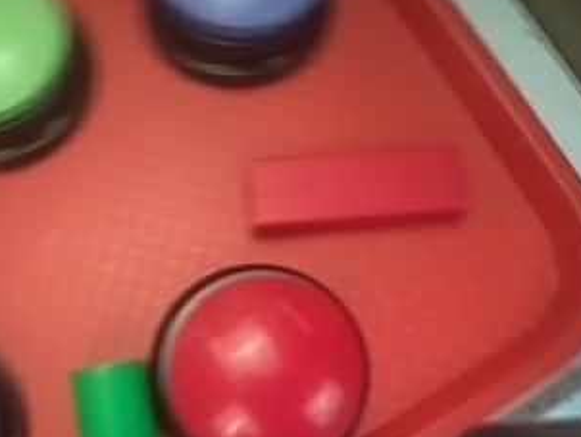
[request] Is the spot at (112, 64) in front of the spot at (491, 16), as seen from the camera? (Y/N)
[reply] Y
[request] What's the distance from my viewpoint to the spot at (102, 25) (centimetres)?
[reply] approx. 29.8 cm
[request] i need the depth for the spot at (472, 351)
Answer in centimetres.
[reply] approx. 27.7 cm
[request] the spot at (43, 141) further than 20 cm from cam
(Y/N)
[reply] Y
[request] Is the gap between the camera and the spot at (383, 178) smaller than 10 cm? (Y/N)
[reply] N
